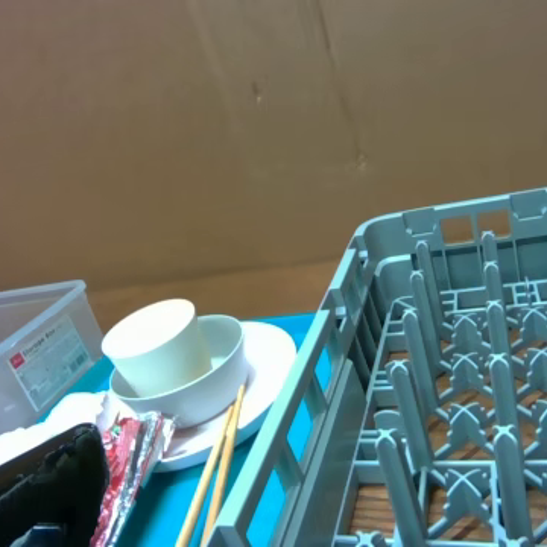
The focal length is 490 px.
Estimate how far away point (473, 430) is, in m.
0.303
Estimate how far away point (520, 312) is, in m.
0.416
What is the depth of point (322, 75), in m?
0.557
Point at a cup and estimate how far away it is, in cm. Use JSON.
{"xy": [155, 348], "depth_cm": 36.3}
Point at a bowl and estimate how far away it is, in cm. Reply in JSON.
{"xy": [202, 397], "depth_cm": 38.6}
